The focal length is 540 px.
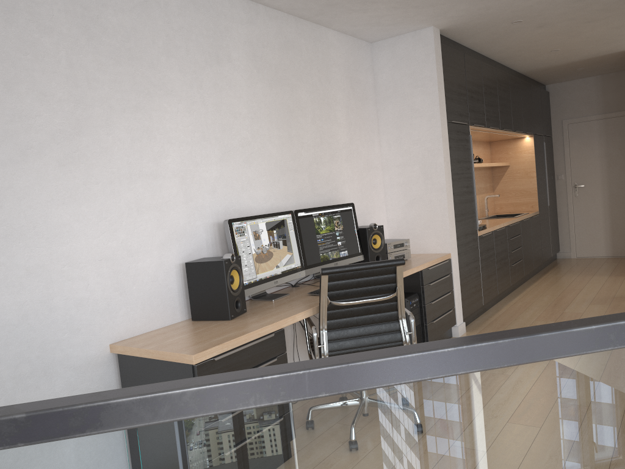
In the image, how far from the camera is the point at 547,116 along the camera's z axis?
26.8 feet

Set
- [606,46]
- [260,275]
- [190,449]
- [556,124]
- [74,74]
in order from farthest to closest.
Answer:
1. [556,124]
2. [606,46]
3. [260,275]
4. [74,74]
5. [190,449]

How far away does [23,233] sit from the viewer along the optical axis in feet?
7.64

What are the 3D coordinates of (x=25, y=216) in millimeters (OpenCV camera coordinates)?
(-1240, -78, 2336)

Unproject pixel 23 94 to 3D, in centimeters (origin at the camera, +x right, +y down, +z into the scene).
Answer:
(-125, -61, 235)

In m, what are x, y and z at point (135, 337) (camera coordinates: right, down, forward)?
(-0.90, 0.52, 2.74)

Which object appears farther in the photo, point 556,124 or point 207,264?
point 556,124

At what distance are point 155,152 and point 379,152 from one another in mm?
2564

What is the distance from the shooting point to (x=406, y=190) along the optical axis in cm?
492

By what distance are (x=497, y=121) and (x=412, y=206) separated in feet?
6.23

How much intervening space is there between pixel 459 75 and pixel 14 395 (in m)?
4.44

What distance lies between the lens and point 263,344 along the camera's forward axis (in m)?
2.67

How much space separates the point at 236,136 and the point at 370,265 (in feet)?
4.14

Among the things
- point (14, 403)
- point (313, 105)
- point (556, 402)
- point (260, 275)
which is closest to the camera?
point (556, 402)

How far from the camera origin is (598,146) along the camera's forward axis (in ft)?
26.4

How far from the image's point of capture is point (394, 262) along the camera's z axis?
287cm

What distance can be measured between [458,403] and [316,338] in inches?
79.7

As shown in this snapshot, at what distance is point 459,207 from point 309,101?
1.79 metres

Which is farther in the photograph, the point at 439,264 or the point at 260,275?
the point at 439,264

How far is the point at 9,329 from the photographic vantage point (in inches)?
89.1

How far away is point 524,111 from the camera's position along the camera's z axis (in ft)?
23.1

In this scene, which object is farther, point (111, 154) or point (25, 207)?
point (111, 154)

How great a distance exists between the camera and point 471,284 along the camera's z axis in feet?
16.9
